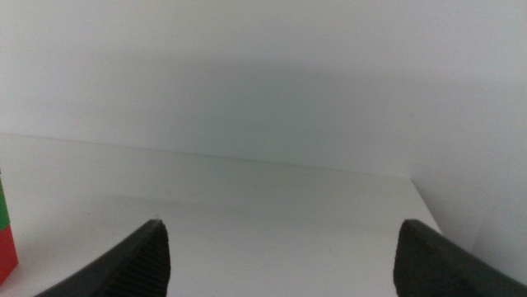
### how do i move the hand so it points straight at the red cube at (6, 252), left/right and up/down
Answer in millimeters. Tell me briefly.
253 mm to the left and 147 mm down.

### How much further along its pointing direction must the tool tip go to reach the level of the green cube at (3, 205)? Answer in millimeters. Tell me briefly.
Roughly 199 mm.

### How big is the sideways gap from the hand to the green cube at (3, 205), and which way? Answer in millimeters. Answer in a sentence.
That's 244 mm to the left.

